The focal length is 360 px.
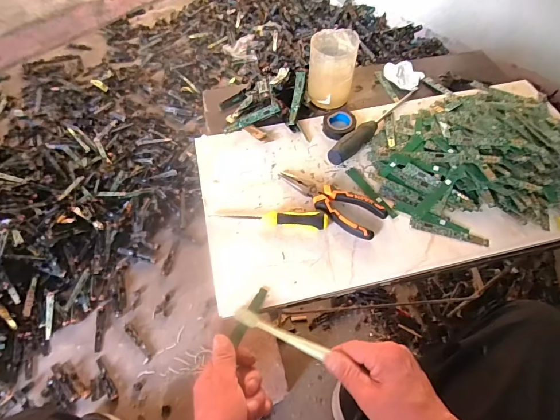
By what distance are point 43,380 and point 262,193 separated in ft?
2.191

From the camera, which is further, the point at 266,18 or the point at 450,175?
the point at 266,18

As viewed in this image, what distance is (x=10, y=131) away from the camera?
109.7cm

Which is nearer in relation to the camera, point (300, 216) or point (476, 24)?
point (300, 216)

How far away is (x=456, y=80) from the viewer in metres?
0.610

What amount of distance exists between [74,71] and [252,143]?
3.460 feet

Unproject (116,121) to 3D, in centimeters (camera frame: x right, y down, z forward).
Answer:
(-52.5, -28.4, 113.9)

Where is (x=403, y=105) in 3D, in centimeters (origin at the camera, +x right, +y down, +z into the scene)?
(20.4, -17.2, 58.7)

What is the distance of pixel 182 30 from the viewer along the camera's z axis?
4.466 feet

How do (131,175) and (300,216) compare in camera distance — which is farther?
(131,175)

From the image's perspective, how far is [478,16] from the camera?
1.068 m

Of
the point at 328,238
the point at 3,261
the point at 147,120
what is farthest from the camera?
the point at 147,120

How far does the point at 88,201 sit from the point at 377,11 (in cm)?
113.7

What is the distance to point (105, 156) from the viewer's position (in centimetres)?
104.0

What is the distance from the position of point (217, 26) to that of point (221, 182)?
109.3 cm

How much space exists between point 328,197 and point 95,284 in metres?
0.659

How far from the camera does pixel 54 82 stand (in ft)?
3.935

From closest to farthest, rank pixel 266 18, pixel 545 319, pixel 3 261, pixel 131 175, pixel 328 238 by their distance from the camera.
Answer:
pixel 545 319, pixel 328 238, pixel 3 261, pixel 131 175, pixel 266 18

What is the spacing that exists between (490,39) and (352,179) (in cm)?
91.3

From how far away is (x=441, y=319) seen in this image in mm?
792

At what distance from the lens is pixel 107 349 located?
0.788m

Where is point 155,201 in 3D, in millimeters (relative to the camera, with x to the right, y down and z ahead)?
(-341, -24, 970)

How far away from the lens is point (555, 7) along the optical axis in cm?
92.9
